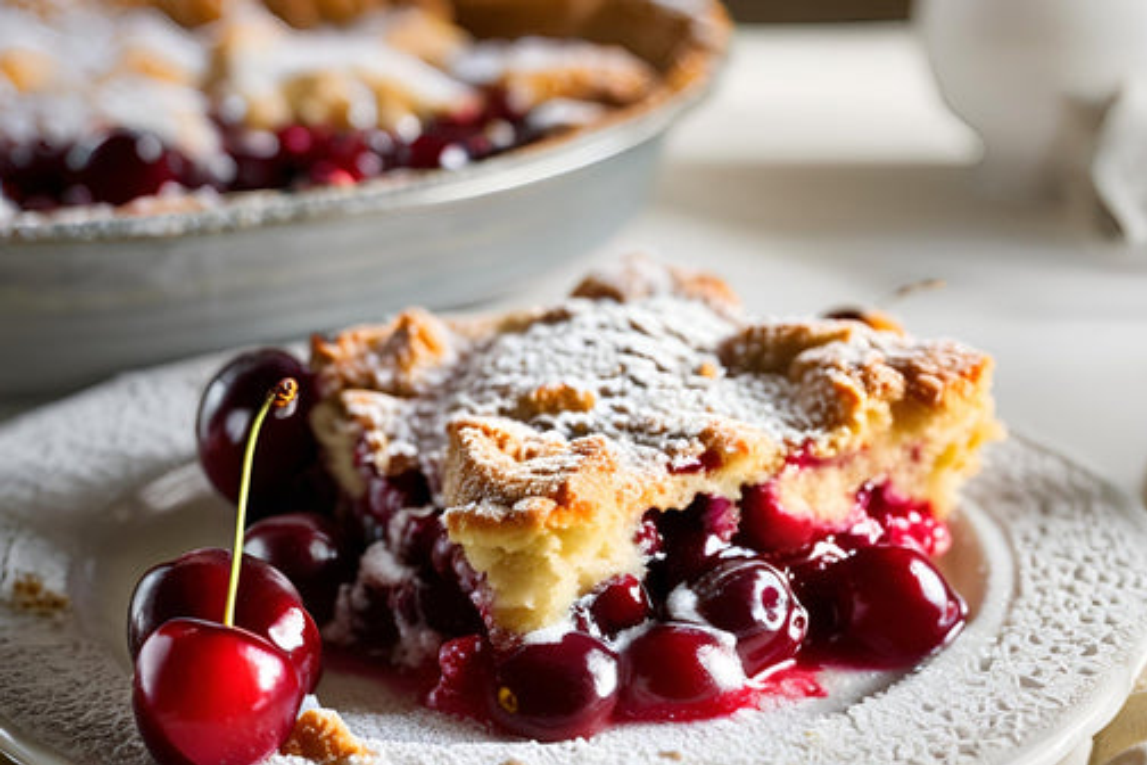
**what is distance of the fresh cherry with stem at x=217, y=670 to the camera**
32.3cm

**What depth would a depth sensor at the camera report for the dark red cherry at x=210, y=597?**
34.1cm

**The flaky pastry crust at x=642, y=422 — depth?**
37.4cm

